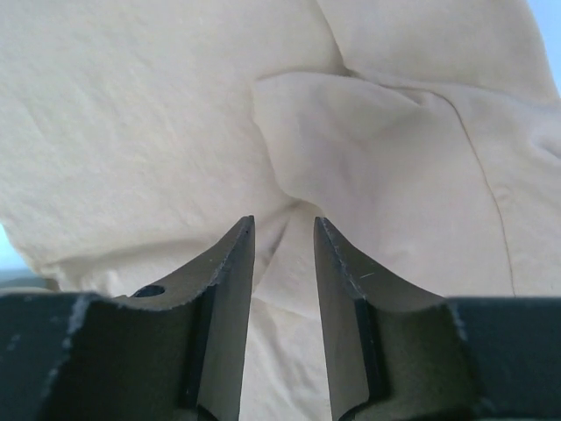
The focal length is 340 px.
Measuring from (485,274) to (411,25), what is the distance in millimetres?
165

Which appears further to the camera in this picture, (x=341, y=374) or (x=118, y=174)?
(x=118, y=174)

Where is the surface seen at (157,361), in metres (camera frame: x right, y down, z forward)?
(-0.019, 0.027, 0.051)

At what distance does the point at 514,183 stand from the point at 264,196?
15.8cm

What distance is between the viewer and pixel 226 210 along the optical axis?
226 mm

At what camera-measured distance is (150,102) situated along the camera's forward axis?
218 millimetres

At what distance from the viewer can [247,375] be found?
0.25 metres

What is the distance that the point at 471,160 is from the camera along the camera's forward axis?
0.711 ft

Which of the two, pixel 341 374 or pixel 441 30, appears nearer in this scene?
pixel 341 374

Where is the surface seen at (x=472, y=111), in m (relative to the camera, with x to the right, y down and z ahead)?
(0.114, -0.042, 0.213)

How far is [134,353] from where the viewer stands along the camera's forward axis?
4.5 centimetres

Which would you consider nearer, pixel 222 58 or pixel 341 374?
pixel 341 374

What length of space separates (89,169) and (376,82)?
19.1 cm

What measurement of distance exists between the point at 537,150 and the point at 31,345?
0.26 meters

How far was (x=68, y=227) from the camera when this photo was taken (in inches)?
9.03

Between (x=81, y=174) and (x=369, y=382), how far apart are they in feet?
0.74

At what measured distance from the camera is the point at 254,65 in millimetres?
214

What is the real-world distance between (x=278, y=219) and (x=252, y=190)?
0.03m

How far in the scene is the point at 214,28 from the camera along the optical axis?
0.21 meters

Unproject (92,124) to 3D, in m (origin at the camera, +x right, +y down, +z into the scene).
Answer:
(-0.122, -0.036, 0.220)

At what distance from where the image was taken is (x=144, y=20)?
0.21 meters
